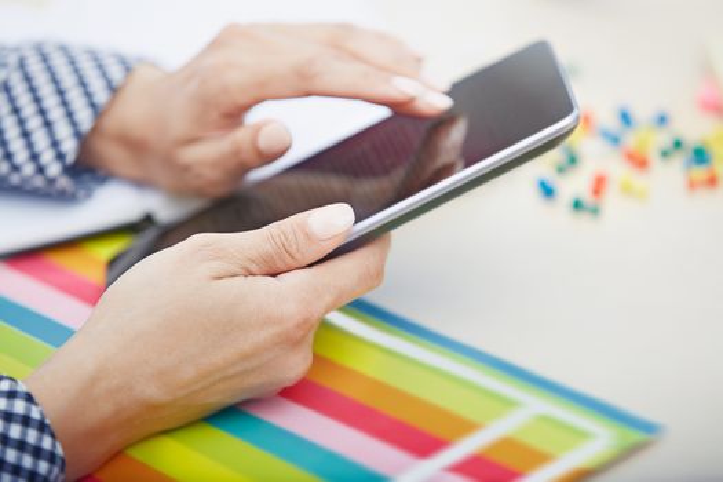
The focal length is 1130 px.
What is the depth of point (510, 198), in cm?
44.2
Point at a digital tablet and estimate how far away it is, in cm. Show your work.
Location: (402, 157)
Edges: (109, 273), (572, 95)
Apparent size = sqrt((572 - 109)**2 + (273 - 95)**2) = 496 px
Physical size ~ 17.5 cm
Depth = focal length * physical size / apparent size = 1130 * 17.5 / 496 = 39.9 cm
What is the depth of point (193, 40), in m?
0.51
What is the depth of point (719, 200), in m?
0.43
